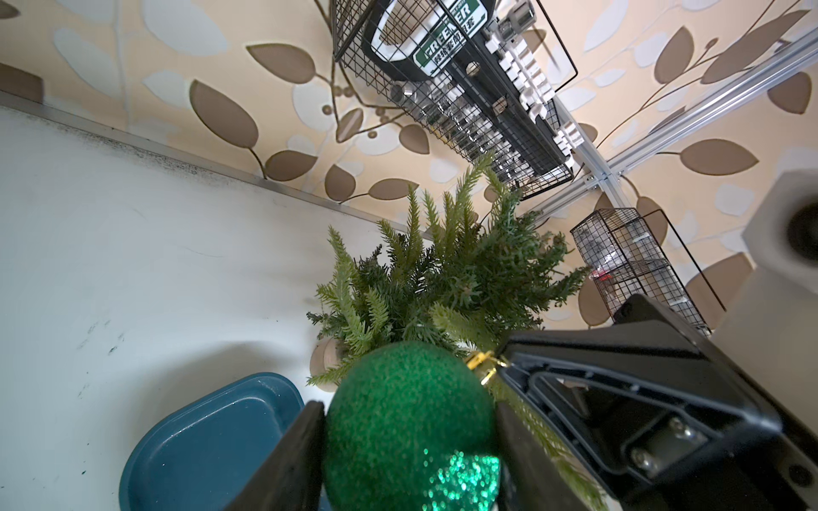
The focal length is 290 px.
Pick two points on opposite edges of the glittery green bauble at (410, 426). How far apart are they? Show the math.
Physical size: about 4.6 cm
Opposite edges: (326, 426), (493, 426)
Size in pixels = 493 - 326 = 167 px
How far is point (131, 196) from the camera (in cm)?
38.9
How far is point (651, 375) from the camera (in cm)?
11.3
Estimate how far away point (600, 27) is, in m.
0.433
